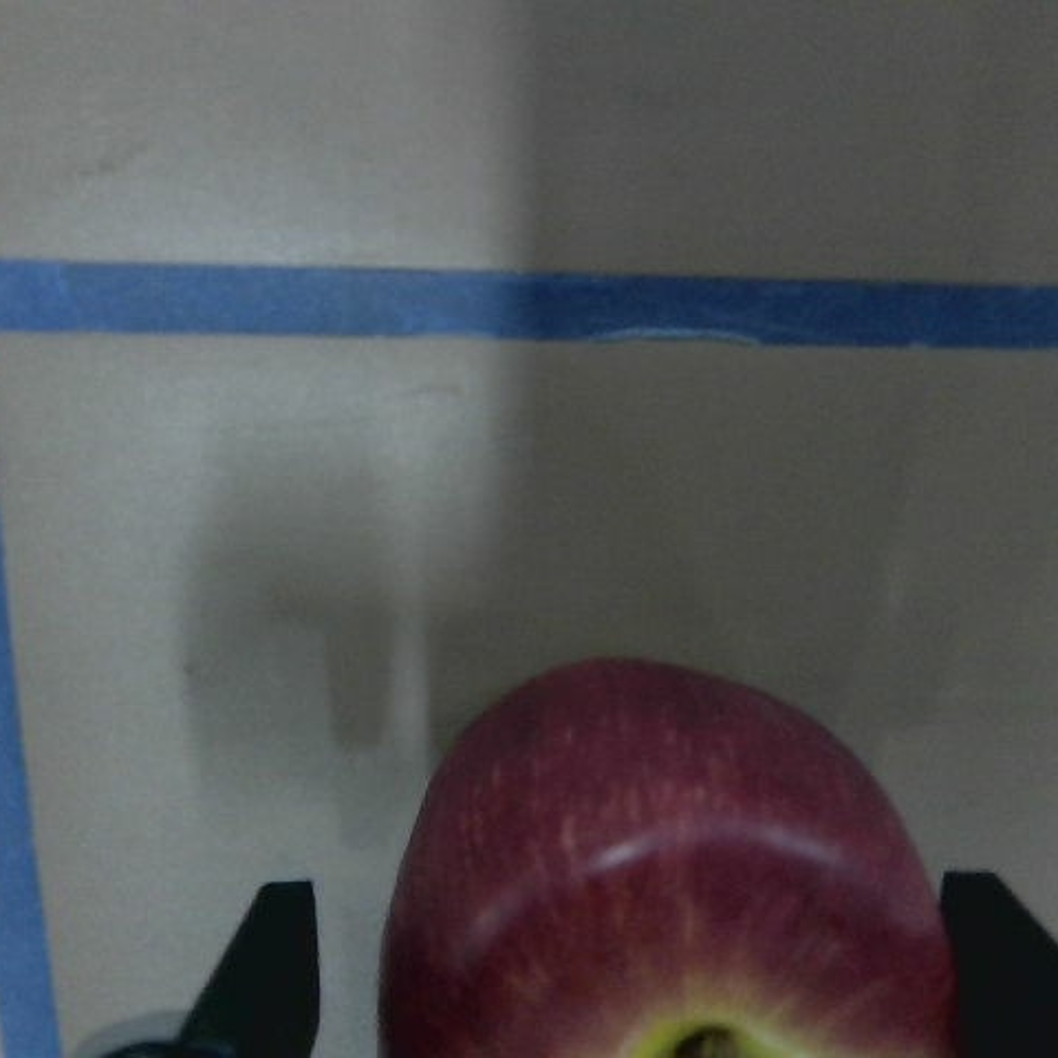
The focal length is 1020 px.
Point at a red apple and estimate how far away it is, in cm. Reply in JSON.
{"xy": [655, 869], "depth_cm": 12.0}
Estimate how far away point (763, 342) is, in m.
0.141
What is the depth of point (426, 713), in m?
0.149
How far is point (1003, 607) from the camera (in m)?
0.153
